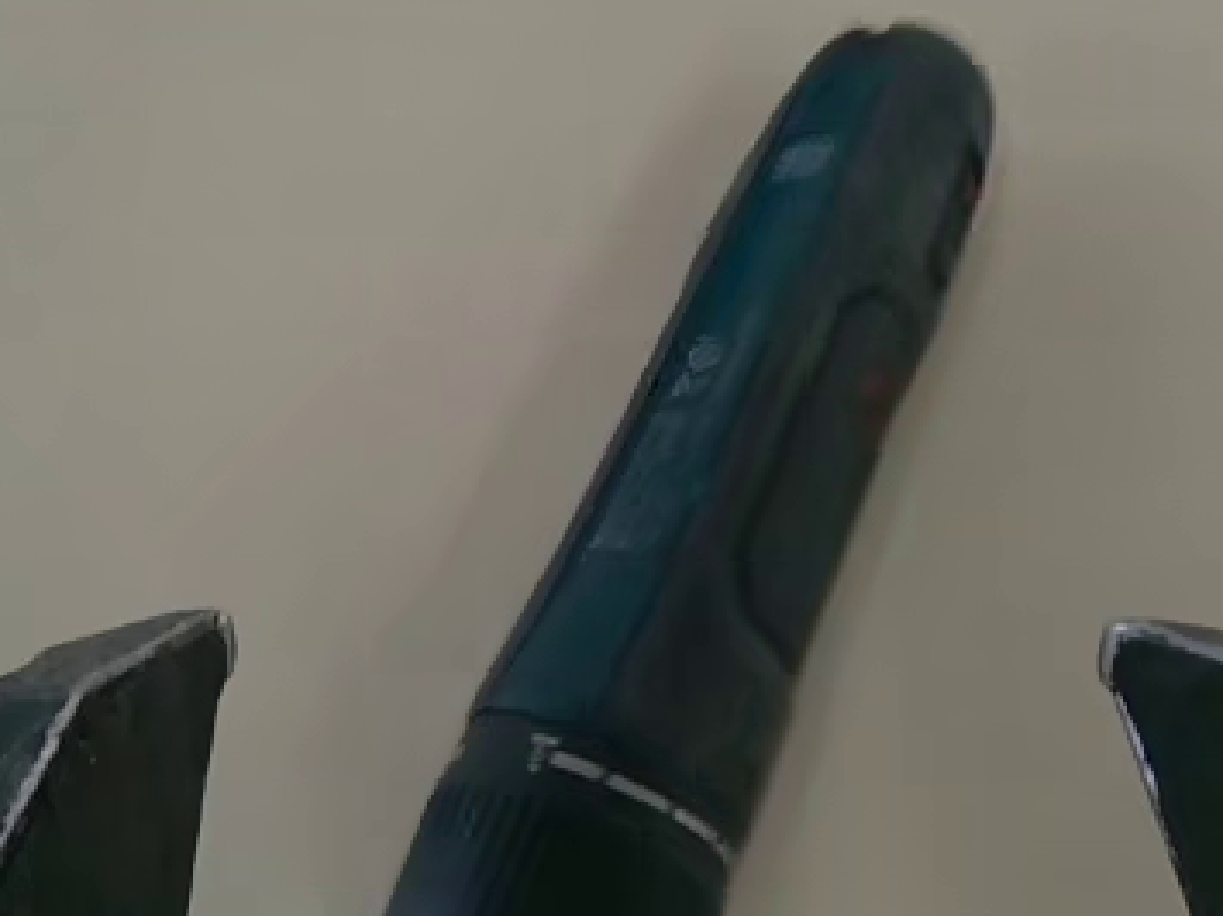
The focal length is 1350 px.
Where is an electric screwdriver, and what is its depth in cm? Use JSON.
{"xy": [580, 835], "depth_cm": 14.2}
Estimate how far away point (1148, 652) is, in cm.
9.6
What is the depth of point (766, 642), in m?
0.16
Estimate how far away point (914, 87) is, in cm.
20.3
